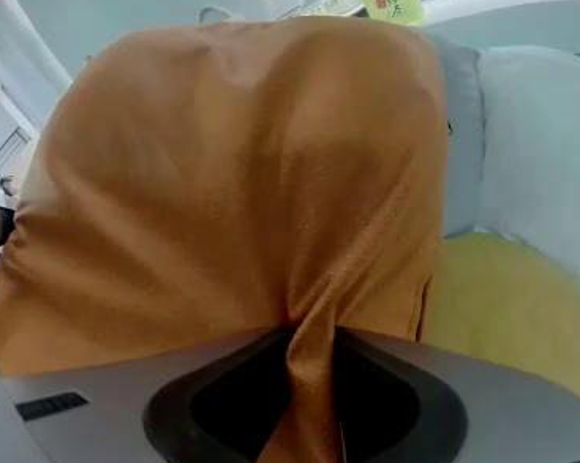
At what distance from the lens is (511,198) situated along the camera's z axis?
0.20 meters

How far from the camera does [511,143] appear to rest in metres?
0.19

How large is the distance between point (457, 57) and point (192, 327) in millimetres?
403

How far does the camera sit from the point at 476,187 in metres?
0.24

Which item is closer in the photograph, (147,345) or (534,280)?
(147,345)

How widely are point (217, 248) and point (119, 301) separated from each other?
68 millimetres

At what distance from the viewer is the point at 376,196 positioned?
10.4cm

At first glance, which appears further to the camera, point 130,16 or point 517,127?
point 130,16

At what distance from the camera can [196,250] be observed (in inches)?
4.93

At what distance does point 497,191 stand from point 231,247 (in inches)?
11.31

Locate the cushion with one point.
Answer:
(225, 166)

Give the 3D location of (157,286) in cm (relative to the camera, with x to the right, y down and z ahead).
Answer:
(-7.2, 3.1, 12.4)

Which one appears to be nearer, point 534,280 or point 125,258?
point 125,258

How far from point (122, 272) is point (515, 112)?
15.25 inches

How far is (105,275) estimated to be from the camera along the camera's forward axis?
126 mm

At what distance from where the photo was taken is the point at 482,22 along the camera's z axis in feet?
0.68

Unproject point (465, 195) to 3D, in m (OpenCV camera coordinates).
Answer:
(0.212, -0.040, 0.241)

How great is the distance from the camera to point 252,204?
11.9cm
